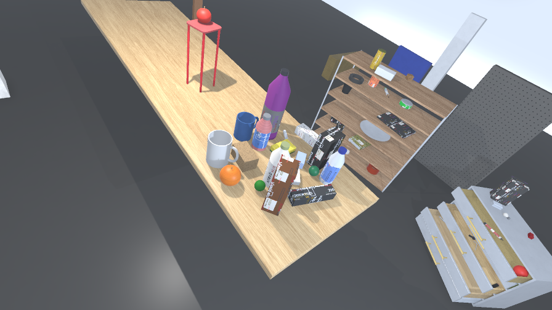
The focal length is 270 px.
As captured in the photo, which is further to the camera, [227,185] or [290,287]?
[290,287]

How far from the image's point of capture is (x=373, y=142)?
201.7 cm

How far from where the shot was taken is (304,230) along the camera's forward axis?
35.38 inches

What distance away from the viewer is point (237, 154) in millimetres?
961

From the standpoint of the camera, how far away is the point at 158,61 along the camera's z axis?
1.39 metres

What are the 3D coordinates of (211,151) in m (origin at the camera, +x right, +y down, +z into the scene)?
(-0.227, -0.014, 0.944)

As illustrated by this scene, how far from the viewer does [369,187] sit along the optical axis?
83.20 inches

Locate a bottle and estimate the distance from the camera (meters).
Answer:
(332, 166), 1.002 meters

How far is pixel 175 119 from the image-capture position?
112.4 centimetres

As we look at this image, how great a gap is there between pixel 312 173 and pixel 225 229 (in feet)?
2.49

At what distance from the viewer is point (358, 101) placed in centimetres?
210.0

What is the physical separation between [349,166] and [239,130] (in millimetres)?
1376

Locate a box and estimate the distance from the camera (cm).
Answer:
[245, 156], 99.3 cm

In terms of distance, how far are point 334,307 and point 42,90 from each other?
8.027ft

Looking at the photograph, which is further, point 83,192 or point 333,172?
point 83,192

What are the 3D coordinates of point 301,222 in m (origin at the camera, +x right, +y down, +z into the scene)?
(0.087, 0.229, 0.920)

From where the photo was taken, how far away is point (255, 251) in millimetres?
809

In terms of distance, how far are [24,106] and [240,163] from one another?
1815 mm

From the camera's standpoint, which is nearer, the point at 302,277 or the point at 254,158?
the point at 254,158
